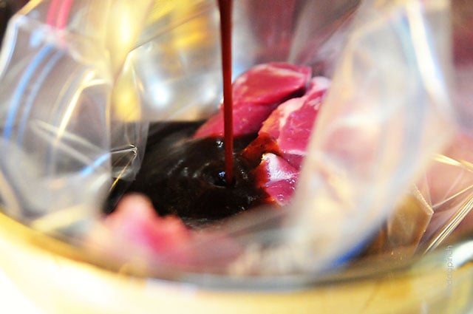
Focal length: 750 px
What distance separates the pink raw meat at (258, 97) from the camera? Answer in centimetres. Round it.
31 cm
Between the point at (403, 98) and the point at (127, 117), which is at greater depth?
the point at (127, 117)
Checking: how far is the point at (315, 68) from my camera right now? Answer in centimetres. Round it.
33 cm
